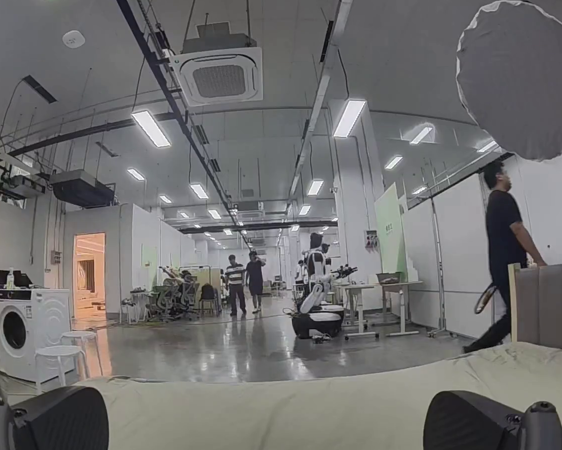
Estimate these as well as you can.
Give me the depth of the spot at (x=330, y=312). Give it in meters. -> 4.3 meters
Which is closer to where the photo was taken from, the spot at (x=247, y=260) or the spot at (x=97, y=77)? -> the spot at (x=97, y=77)
Which is the more faraway one, the spot at (x=272, y=395) or the spot at (x=242, y=132)? -> the spot at (x=242, y=132)
please estimate depth for the spot at (x=281, y=86)
Give it in meters. -> 6.2 meters
For the log: distance between the spot at (x=330, y=312) and the spot at (x=242, y=132)? Give it in meters. -> 5.3 meters
So how far is the spot at (x=247, y=260) from the spot at (x=281, y=86)? Give it in meters. -> 4.6 meters
Does the spot at (x=358, y=207) fall at a range of less than 4 meters from the camera? -> no
Straight-line distance, the spot at (x=358, y=207) to the spot at (x=97, y=77)? Give it in meters. -> 6.5 meters
